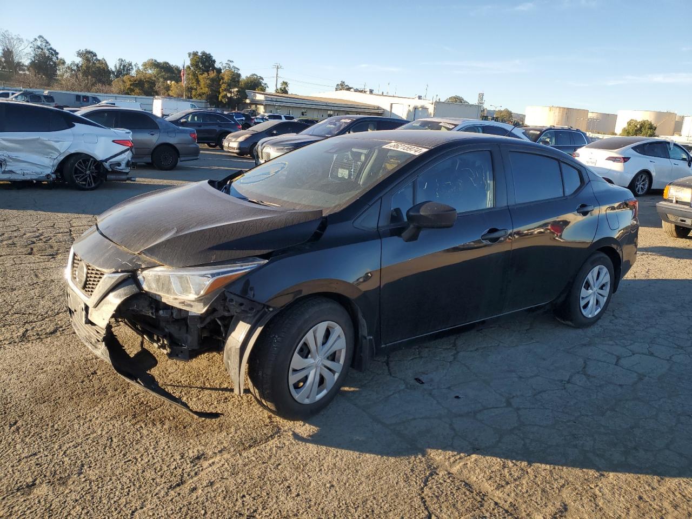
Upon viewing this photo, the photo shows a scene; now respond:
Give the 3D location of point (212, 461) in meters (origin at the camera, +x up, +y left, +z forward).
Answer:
(-1.06, 0.70, 2.92)

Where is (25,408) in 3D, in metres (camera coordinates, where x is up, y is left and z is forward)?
(-0.88, 1.88, 3.25)

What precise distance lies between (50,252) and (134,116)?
8448 millimetres

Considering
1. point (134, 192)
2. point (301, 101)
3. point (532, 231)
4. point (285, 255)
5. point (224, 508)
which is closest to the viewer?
point (224, 508)

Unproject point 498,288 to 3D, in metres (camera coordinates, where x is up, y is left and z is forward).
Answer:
(-0.22, -1.18, 4.28)

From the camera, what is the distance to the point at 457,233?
394cm

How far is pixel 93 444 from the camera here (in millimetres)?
2982

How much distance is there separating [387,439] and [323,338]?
694 millimetres

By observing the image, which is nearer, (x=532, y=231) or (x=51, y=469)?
(x=51, y=469)

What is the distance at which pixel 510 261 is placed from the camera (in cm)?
429

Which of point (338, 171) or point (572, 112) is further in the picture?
point (572, 112)

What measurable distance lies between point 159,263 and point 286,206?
1.03m

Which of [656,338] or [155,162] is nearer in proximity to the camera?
[656,338]

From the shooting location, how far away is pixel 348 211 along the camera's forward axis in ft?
11.5

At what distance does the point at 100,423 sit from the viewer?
317cm

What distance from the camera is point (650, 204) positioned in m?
13.7

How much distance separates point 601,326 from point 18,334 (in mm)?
4995

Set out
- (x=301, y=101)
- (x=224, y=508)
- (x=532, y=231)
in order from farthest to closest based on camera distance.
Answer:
(x=301, y=101) > (x=532, y=231) > (x=224, y=508)

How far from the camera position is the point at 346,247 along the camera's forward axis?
3361 mm

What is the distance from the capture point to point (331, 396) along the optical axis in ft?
11.3

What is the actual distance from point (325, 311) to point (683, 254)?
23.9 ft

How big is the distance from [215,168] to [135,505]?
14012mm

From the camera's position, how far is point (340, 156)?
4.33 meters
